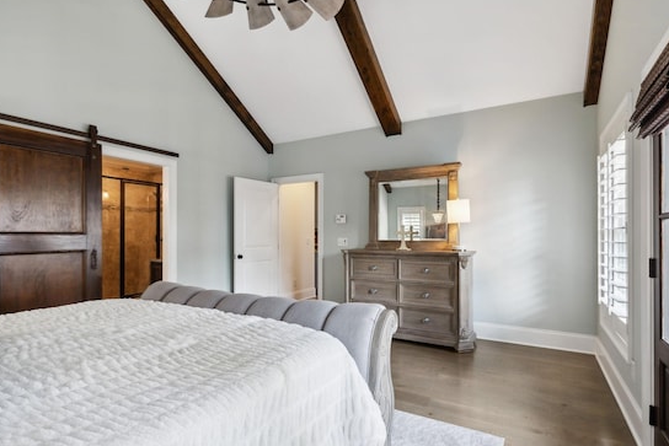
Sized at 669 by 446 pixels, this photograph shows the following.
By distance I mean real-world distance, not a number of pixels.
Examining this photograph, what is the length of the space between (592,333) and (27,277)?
525cm

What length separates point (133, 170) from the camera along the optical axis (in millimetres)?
5995

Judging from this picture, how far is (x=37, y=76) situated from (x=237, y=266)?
2.75 meters

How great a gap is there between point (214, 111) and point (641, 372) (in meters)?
4.94

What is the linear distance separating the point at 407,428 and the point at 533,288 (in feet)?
7.83

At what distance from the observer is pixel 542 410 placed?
7.43 feet

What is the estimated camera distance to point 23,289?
2960mm

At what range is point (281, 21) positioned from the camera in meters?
3.72

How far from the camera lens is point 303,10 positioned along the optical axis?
2.31 meters

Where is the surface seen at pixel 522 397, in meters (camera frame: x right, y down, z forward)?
(1.40, 1.30, 2.46)

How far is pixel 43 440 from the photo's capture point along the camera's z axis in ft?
2.18

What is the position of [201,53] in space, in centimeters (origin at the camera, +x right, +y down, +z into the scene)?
(-161, -205, 431)

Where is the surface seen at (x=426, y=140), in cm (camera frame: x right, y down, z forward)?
(115, -102, 430)

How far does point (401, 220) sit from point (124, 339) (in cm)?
348

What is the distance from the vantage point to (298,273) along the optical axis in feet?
20.9

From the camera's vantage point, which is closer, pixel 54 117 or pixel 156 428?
pixel 156 428

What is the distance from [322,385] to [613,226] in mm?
2706

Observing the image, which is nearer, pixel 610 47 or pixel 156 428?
pixel 156 428

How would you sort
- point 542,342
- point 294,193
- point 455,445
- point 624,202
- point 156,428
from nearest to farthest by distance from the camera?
1. point 156,428
2. point 455,445
3. point 624,202
4. point 542,342
5. point 294,193

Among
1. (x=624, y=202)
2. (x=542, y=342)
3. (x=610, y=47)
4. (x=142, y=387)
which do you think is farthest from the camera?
(x=542, y=342)

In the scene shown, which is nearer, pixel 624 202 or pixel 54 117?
pixel 624 202

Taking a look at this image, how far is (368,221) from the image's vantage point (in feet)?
15.2

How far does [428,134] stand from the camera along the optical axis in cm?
429
